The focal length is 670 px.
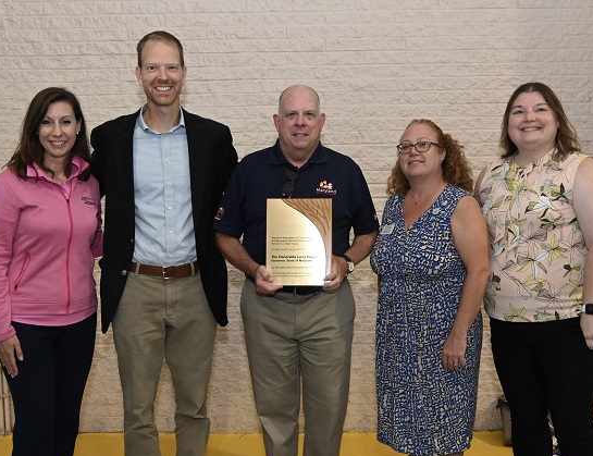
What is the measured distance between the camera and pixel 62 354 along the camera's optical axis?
2480mm

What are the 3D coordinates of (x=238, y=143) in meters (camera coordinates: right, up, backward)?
(-0.32, 0.48, -3.79)

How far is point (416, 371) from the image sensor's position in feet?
8.25

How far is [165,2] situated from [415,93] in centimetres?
145

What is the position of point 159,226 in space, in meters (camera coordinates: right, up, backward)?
(-0.54, 0.00, -2.63)

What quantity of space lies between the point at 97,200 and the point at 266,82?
57.1 inches

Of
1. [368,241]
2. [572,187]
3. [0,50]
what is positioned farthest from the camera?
[0,50]

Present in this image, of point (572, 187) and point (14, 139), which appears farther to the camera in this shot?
point (14, 139)

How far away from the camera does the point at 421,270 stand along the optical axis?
8.01 ft

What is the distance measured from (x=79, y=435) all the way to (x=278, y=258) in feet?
6.85

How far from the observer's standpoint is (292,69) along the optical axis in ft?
12.2

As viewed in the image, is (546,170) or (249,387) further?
(249,387)

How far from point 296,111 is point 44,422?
1.47m

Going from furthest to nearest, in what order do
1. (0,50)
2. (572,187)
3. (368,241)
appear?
(0,50) > (368,241) > (572,187)

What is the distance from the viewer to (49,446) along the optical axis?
2.46m

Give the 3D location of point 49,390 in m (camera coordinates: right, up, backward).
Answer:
(-0.89, -0.58, -2.41)

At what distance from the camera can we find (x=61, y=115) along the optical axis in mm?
2442

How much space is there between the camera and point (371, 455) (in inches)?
142

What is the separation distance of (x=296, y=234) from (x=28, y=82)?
206 cm

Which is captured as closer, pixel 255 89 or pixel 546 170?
pixel 546 170

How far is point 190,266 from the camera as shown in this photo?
2686 mm

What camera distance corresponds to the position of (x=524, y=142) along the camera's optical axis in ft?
7.88

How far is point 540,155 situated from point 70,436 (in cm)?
206
